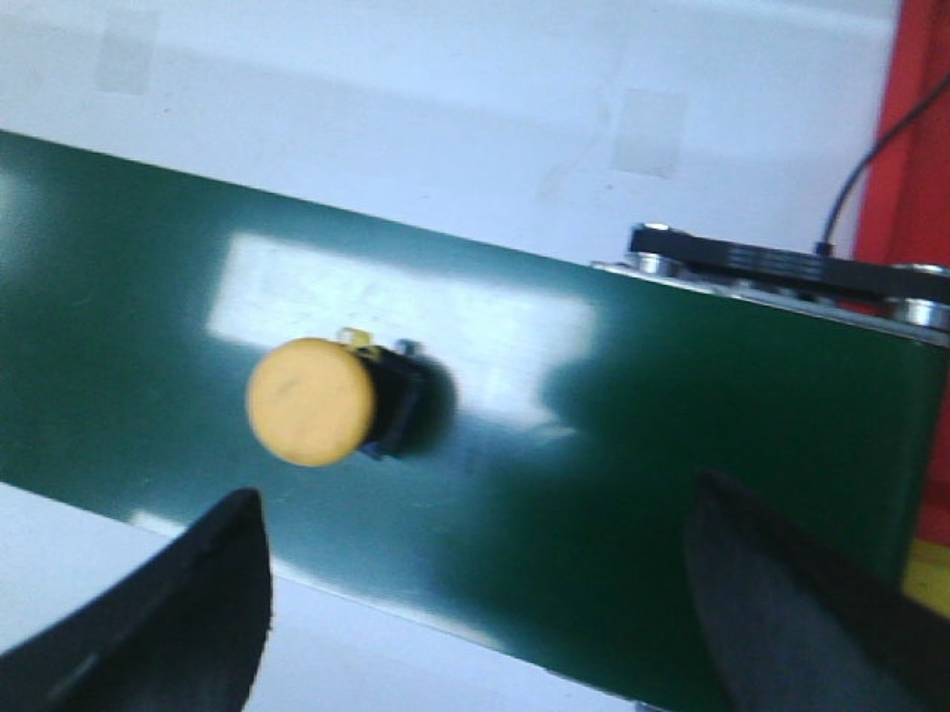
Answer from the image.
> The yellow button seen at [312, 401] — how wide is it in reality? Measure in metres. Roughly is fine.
0.03
